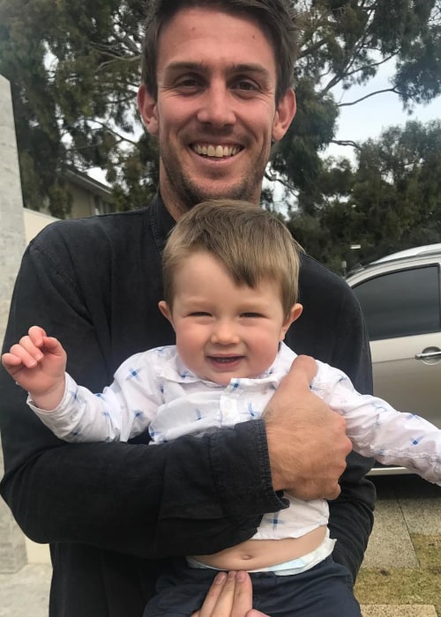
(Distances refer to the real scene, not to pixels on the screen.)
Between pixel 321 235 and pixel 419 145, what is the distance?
5044mm

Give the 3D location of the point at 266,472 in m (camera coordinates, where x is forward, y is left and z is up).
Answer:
(1.31, -0.11, -0.38)

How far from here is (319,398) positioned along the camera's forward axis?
1.55m

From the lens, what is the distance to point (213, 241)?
1.51m

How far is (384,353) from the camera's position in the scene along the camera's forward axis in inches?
206

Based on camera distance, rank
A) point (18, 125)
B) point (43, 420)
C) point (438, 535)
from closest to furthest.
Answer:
point (43, 420) < point (438, 535) < point (18, 125)

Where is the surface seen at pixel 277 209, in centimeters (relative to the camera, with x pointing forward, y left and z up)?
(1831, -184, 321)

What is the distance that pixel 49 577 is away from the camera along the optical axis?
11.8ft

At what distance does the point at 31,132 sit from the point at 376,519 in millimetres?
18158

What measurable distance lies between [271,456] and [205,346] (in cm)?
35

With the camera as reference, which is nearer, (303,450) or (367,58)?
(303,450)

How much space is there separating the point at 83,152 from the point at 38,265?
19723 millimetres

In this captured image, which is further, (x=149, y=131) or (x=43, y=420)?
(x=149, y=131)

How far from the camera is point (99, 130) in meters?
19.5

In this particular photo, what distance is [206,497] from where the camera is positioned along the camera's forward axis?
1.29 metres

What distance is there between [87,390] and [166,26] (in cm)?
123

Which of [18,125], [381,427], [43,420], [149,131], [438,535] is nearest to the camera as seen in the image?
[43,420]

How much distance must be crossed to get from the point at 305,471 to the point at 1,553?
9.76ft

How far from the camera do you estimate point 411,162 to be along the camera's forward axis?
64.8 ft

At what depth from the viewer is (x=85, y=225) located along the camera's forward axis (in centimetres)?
172

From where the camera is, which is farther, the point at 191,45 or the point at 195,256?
the point at 191,45

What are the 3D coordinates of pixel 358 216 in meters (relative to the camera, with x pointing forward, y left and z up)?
(19.17, -4.68, 3.12)

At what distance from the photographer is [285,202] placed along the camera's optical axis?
61.3 feet
